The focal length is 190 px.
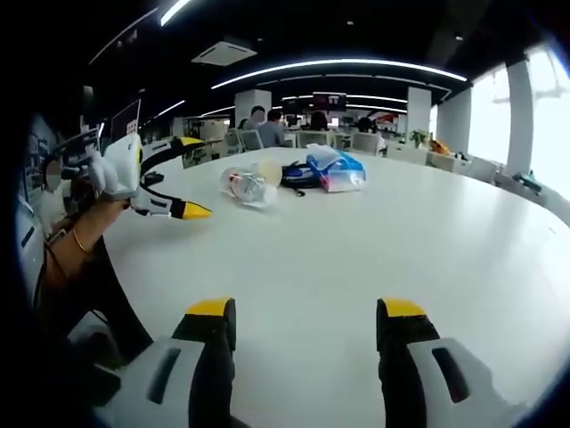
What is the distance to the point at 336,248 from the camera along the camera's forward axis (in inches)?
9.29

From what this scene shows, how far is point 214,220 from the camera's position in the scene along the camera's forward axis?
302 millimetres

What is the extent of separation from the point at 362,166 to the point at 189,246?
38.3 cm

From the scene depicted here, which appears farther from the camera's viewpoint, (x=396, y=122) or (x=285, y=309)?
(x=396, y=122)

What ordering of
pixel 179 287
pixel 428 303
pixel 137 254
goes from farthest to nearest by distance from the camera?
pixel 137 254 > pixel 179 287 > pixel 428 303

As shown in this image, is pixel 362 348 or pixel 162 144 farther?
pixel 162 144

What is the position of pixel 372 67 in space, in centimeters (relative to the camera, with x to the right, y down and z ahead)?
(206.6, -418.6, 367.3)

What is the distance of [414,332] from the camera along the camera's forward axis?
6.3 centimetres

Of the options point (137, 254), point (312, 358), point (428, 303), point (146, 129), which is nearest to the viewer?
point (312, 358)

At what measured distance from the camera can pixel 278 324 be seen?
0.14m

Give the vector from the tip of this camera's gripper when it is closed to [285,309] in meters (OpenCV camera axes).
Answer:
(-0.022, 0.025, 0.026)

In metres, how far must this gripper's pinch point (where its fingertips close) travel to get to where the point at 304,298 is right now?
0.04

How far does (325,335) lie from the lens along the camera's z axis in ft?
0.42

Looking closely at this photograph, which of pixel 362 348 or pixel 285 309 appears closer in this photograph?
pixel 362 348

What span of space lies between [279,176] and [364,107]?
621.3 centimetres

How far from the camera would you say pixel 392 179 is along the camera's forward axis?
0.55m

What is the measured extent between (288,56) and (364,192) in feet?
16.45

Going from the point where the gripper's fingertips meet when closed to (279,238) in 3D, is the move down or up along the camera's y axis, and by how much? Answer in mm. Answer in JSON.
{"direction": "up", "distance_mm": 28}

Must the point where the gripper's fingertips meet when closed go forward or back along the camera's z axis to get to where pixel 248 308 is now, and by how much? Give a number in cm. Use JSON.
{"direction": "forward", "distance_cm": 2.4}

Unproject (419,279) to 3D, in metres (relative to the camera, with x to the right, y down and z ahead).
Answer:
(0.138, 0.069, 0.175)

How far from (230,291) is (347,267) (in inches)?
5.07

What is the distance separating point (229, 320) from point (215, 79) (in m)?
6.31

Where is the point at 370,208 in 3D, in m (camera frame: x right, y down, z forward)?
(0.139, -0.020, 0.346)

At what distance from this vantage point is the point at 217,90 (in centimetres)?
481.2

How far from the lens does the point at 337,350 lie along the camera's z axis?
116mm

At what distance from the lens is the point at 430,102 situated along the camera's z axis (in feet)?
13.32

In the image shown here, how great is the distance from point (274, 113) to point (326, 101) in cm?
126.2
